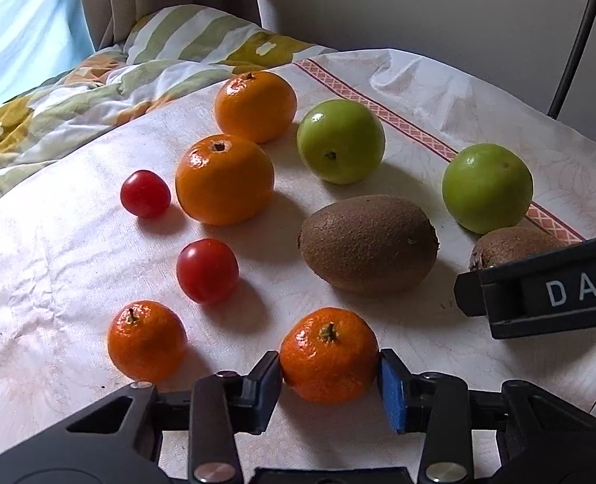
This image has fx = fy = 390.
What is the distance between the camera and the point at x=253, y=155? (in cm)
21.7 centimeters.

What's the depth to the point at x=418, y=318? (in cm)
18.0 centimeters.

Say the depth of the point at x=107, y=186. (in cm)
27.6 centimeters.

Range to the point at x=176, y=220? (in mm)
241 millimeters.

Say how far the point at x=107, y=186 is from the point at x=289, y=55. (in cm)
63.0 centimeters.

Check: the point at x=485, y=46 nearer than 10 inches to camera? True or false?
False.

